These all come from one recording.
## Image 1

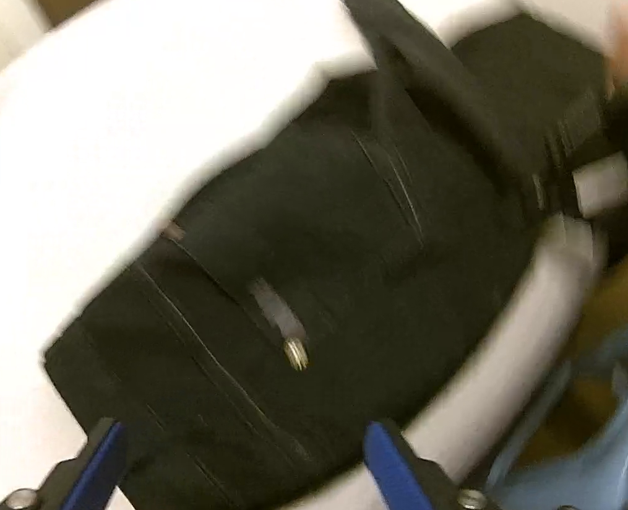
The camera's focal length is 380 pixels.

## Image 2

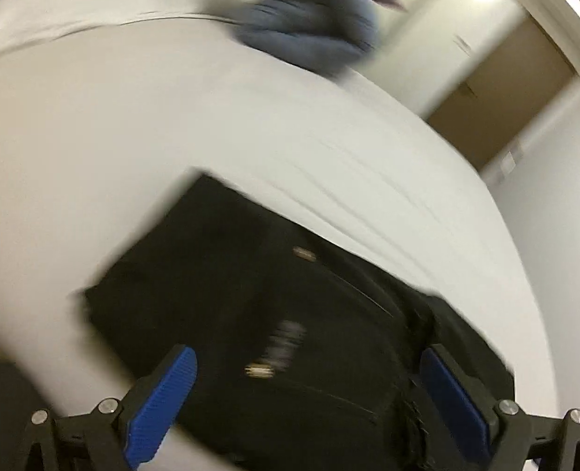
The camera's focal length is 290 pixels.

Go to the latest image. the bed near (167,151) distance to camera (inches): 13
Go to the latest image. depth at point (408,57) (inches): 95
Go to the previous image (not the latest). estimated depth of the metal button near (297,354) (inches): 8
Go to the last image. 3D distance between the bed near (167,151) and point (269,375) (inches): 11
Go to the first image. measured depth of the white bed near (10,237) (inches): 14
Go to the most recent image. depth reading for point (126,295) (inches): 7
